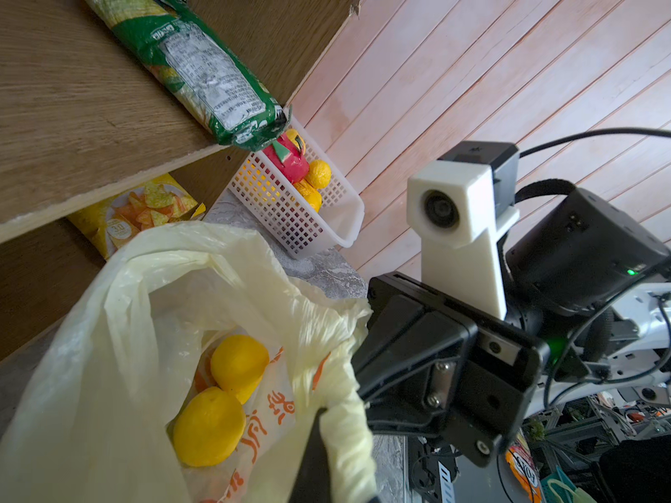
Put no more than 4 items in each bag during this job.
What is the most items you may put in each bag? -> 4 items
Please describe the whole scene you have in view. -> An open, pale plastic bag with two round yellow items inside fills the lower part of the view, with a black robotic gripper at its edge. Snack packets sit on wooden shelving to the left, and a white basket of colourful items stands behind the bag. A pinkish panelled wall and part of a robot arm with cables are on the right.
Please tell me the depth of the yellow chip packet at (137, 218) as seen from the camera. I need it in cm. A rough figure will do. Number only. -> 28
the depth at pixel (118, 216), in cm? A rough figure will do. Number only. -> 27
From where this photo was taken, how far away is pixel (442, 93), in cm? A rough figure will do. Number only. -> 56
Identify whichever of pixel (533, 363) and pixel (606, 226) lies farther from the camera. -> pixel (606, 226)
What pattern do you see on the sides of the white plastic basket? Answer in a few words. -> A grid of small holes
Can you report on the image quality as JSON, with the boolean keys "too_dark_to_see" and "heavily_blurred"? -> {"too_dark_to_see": false, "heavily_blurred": false}
